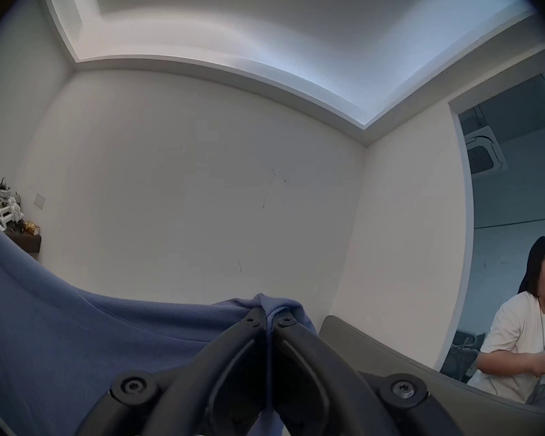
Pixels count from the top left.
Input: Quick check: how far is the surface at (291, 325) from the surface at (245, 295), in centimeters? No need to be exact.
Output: 110 cm
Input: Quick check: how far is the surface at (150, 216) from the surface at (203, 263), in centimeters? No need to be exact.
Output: 44 cm
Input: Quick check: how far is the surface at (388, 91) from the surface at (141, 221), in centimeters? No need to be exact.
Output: 203 cm
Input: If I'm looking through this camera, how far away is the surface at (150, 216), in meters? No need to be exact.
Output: 1.02 m
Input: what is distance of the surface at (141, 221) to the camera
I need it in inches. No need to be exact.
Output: 40 in
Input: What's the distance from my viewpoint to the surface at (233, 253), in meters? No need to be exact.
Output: 1.11 m
